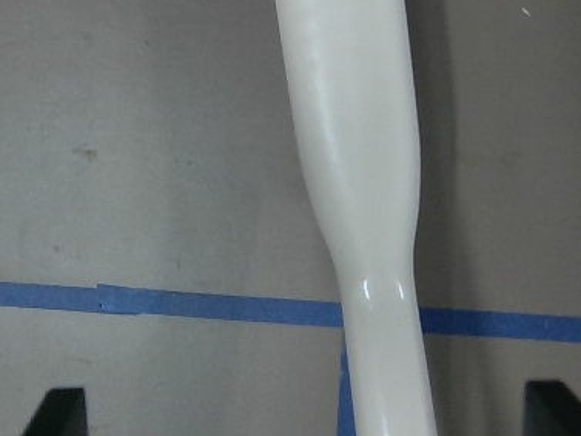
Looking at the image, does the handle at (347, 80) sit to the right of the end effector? yes
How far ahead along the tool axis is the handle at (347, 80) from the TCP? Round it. 0.06 m
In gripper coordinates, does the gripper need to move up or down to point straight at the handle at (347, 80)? up
